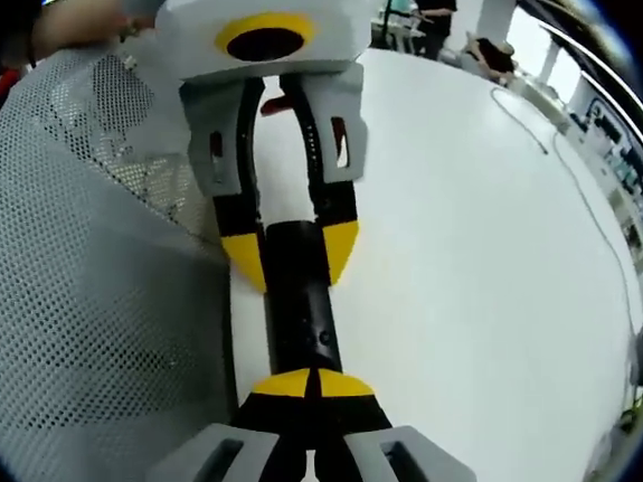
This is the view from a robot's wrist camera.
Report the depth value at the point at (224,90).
Its depth is about 0.090 meters.
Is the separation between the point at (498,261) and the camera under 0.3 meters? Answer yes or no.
yes
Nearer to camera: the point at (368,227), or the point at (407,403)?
Going with the point at (407,403).
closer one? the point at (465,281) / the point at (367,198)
The point at (465,281) sits closer.
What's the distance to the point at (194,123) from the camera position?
About 0.096 meters.
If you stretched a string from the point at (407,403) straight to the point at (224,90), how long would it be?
I get 0.209 meters.
